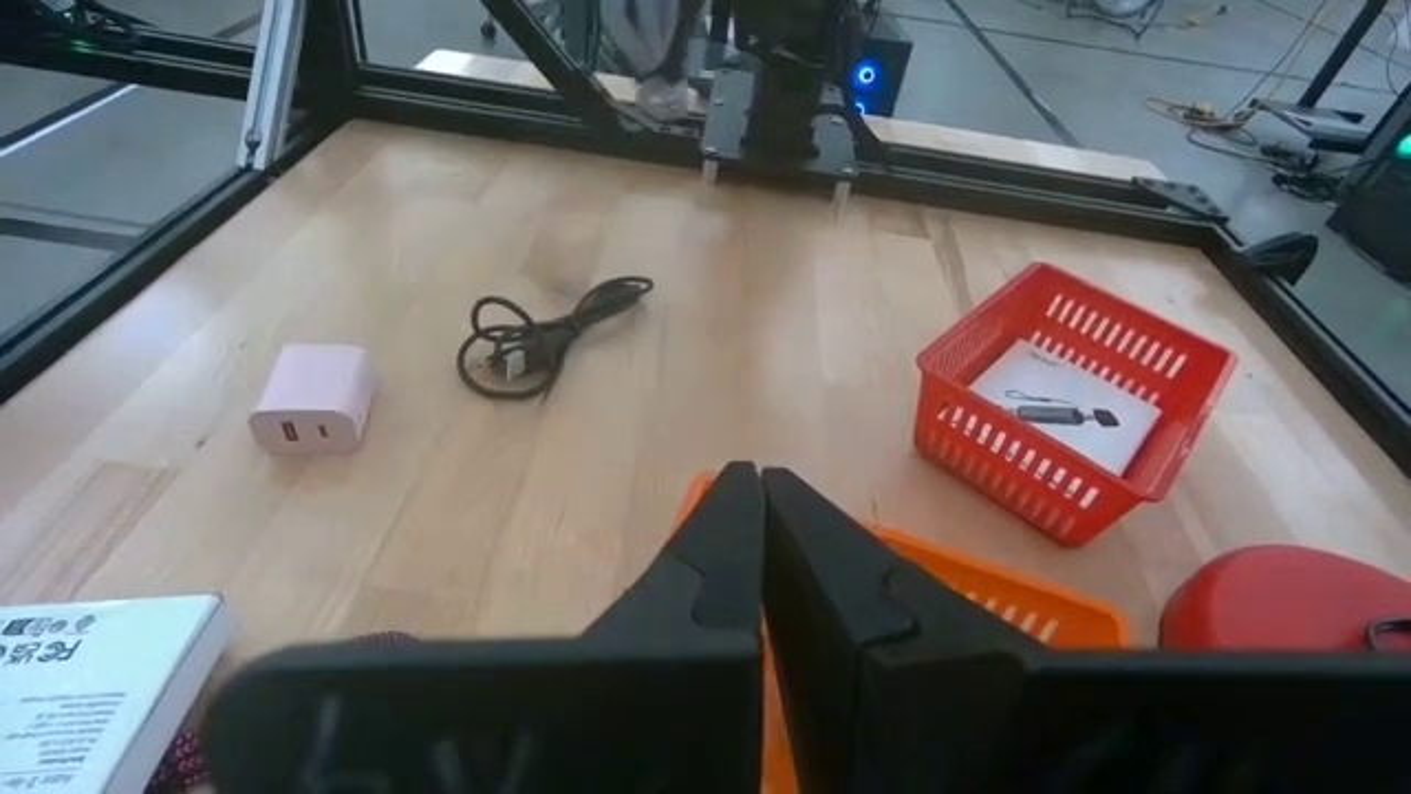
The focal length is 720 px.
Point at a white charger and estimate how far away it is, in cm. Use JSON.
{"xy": [316, 404], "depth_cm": 30.7}
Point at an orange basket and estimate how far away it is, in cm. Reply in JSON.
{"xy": [1050, 309], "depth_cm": 42.6}
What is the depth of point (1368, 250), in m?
2.87
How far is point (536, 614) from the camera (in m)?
0.28
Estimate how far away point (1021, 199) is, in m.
0.60
